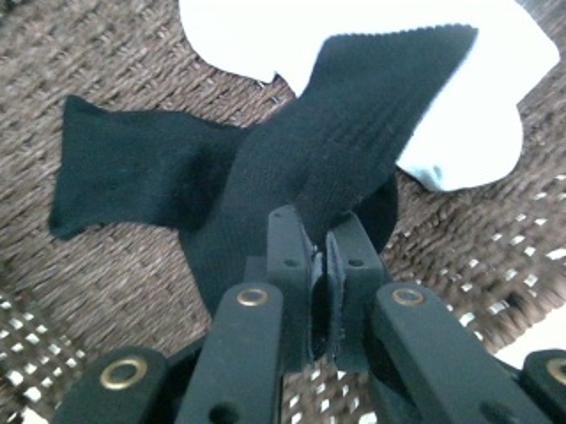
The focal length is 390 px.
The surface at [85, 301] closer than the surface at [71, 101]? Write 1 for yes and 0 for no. 0
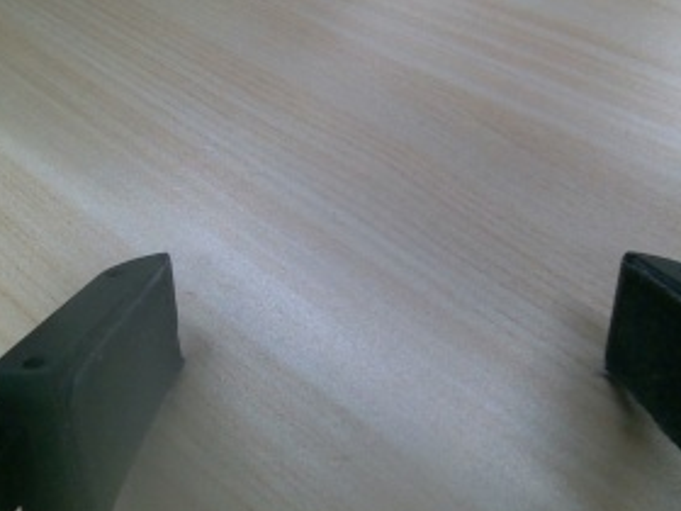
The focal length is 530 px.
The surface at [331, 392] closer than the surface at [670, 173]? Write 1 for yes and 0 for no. 1
